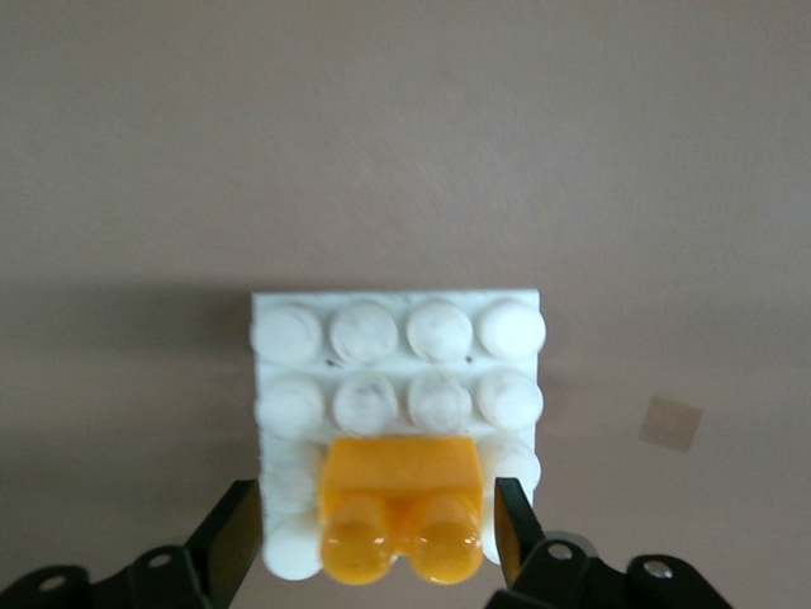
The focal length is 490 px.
I need the width of the yellow block. Round it. Spell it out. Answer: six centimetres
